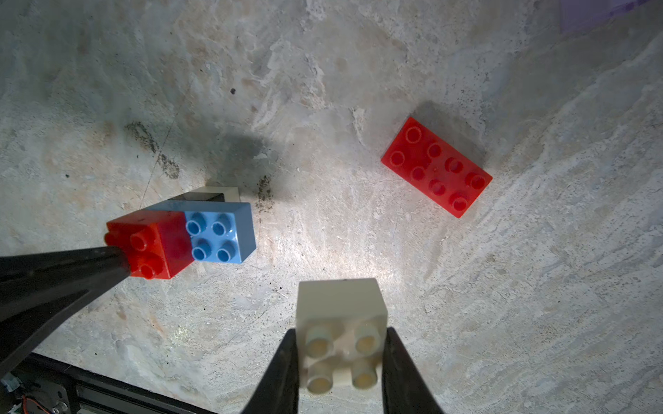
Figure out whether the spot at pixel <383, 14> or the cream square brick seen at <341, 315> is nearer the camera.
The cream square brick seen at <341, 315>.
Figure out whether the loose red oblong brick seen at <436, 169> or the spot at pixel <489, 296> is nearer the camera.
The loose red oblong brick seen at <436, 169>.
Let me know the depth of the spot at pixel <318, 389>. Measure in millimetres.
About 86 mm.
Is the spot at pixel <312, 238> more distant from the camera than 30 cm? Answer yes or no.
No
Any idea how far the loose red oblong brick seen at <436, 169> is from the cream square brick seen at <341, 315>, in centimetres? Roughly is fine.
I get 11 cm.
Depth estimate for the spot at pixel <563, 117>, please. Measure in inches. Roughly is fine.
Roughly 6 in from the viewpoint.
